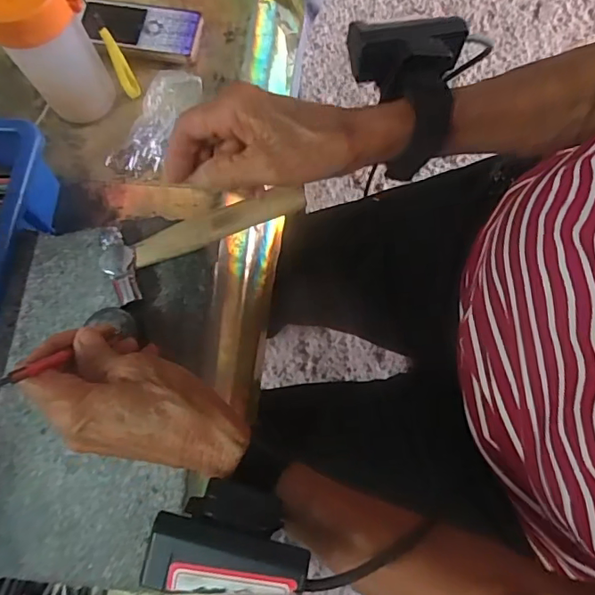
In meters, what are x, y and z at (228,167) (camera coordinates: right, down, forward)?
(-0.039, -0.075, 0.285)

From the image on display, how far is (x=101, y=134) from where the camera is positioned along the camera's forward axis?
1.537ft

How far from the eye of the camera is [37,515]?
323mm

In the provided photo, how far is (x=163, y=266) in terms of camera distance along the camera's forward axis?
36.7 cm

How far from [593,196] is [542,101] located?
87 millimetres

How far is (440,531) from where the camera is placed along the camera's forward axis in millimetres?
259

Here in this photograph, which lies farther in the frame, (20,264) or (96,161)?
(96,161)

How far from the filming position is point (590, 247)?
0.776 feet

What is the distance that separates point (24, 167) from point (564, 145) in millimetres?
392

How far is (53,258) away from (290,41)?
0.328m

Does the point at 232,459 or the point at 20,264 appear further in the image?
the point at 20,264

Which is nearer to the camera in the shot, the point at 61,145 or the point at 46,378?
the point at 46,378

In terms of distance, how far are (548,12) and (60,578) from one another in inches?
55.03

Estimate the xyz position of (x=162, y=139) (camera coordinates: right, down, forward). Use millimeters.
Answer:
(-122, -145, 457)

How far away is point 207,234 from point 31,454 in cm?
18.5

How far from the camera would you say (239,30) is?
0.494 metres

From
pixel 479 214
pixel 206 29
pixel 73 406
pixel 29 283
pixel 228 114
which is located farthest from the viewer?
pixel 206 29

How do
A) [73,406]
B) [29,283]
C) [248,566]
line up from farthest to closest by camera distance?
1. [29,283]
2. [73,406]
3. [248,566]

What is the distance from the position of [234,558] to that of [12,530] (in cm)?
18.6

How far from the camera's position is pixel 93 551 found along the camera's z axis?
0.316 meters

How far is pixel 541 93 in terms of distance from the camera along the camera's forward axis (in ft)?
0.981

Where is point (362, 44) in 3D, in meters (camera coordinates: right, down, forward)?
(0.039, -0.149, 0.289)

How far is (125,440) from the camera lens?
0.814ft
